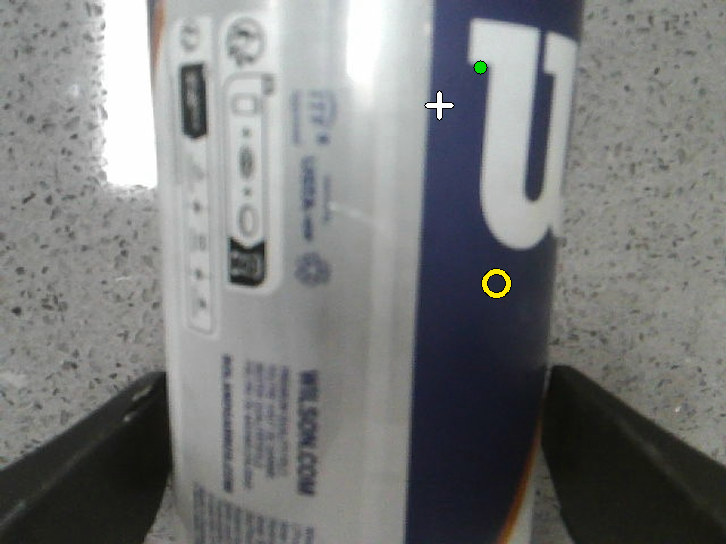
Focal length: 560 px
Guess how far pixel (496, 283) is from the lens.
About 77 mm.
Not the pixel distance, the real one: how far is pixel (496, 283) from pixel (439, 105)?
It comes to 26 mm.
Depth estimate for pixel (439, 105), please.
Close to 68 mm.
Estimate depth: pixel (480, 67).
Looks like 69 mm.
